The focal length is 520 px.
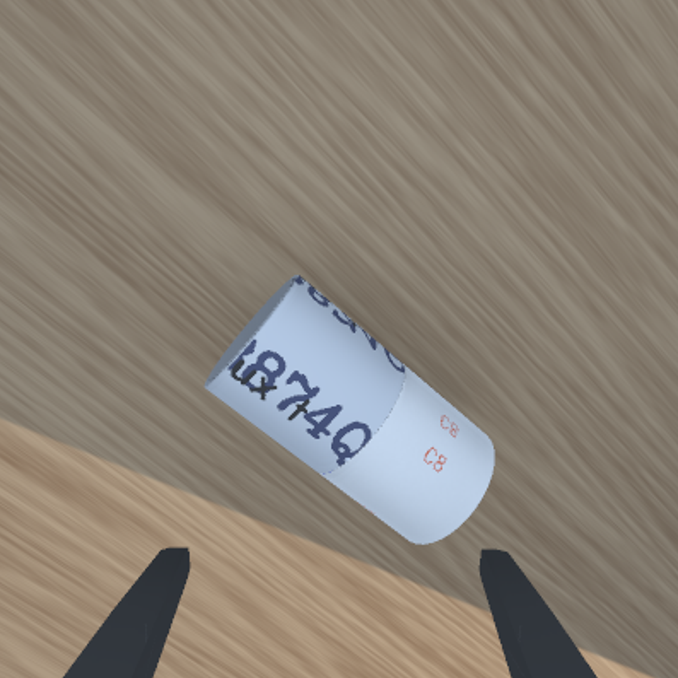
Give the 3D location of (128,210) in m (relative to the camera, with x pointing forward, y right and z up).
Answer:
(0.100, -0.040, 0.024)

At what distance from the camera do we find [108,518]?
0.122 metres

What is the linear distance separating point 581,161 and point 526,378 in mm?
45

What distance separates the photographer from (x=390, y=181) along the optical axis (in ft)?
0.325

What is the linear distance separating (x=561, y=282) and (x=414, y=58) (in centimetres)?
5.2

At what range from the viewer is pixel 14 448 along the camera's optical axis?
116 millimetres

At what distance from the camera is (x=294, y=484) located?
0.120 metres

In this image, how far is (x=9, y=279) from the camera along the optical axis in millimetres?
104

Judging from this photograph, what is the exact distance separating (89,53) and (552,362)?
0.107 m

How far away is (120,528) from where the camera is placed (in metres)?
0.123

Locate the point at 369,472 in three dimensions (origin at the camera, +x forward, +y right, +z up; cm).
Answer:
(8.9, 0.5, -2.3)

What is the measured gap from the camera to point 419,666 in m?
0.138

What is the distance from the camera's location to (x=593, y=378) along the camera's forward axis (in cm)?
11.3

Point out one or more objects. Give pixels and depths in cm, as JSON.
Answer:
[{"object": "battery", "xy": [356, 414], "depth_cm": 8.6}]
